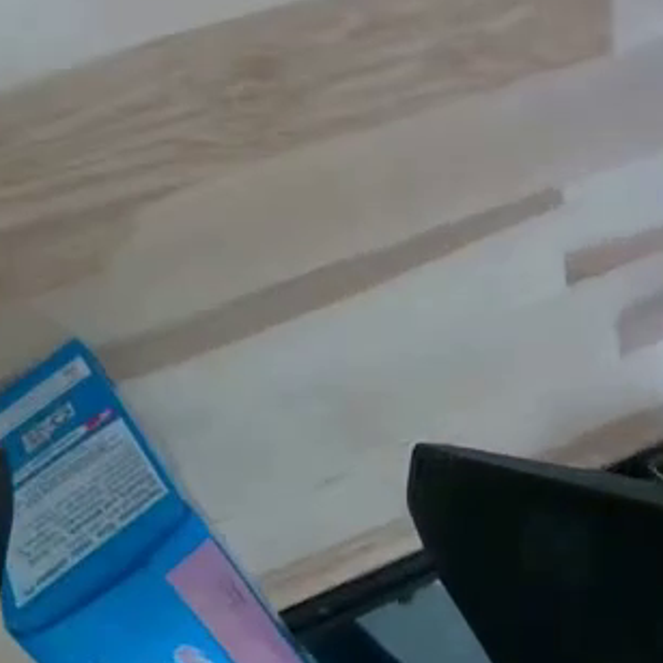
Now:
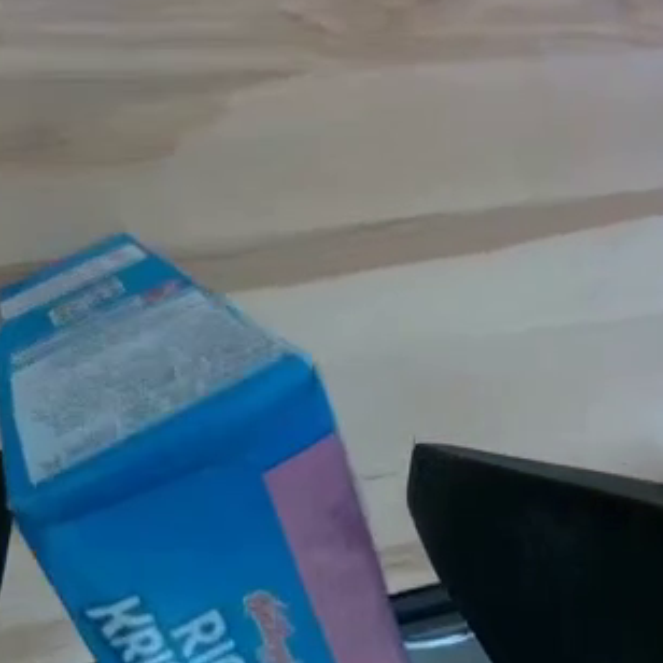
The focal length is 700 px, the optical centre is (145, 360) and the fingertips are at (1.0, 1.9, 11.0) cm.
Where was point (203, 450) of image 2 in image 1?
[123, 568]
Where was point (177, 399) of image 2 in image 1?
[102, 532]
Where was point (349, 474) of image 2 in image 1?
[230, 557]
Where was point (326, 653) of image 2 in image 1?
out of view
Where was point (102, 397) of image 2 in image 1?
[56, 532]
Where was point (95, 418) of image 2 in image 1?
[53, 550]
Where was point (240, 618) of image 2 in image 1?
out of view
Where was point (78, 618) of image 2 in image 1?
out of view
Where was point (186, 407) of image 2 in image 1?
[107, 539]
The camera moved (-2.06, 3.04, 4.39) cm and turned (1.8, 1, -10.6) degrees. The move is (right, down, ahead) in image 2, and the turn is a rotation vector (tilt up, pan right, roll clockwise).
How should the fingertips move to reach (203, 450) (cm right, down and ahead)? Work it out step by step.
Same point in image 1: (123, 568)
Lens distortion: small
Without the rotation = (123, 568) rotated by (-1.8, -1, 10.6) degrees = (70, 583)
Shift in x = 70 - 203 = -133 px
Pixels from centre = 70 - 145 = -75 px
Depth = (focal length · move right - pixels from centre · move ahead) / shift = (700 · (-2.06) - (-75) · 4.39) / (-133) = (-1442 - (-329.25)) / (-133) = -1112.75 / (-133) = 8.4 cm
Right of the camera = (x - centre x) · depth / focal length = (203 - 145) · 8.4 / 700 = 0.7 cm
Down from the camera = (y - centre y) · depth / focal length = (450 - 360) · 8.4 / 700 = 1.1 cm
From the fingertips = (right, down, depth) - fingertips = (0.7, 1.1, 8.4) - (1.0, 1.9, 11.0) = (-0.3, -0.8, -2.6) cm
Between the fingers? maybe
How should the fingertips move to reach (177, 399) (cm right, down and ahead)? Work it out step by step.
Same point in image 1: (102, 532)
Lens distortion: small
Without the rotation = (102, 532) rotated by (-1.8, -1, 10.6) degrees = (56, 544)
Shift in y = 544 - 399 = 145 px
Pixels from centre = 544 - 360 = 184 px
Depth = (focal length · move down - pixels from centre · move ahead) / shift = (700 · 3.04 - 184 · 4.39) / 145 = (2128 - 807.76) / 145 = 1320.24 / 145 = 9.1 cm
Right of the camera = (x - centre x) · depth / focal length = (177 - 145) · 9.1 / 700 = 0.4 cm
Down from the camera = (y - centre y) · depth / focal length = (399 - 360) · 9.1 / 700 = 0.5 cm
From the fingertips = (right, down, depth) - fingertips = (0.4, 0.5, 9.1) - (1.0, 1.9, 11.0) = (-0.6, -1.4, -1.9) cm
Between the fingers? no
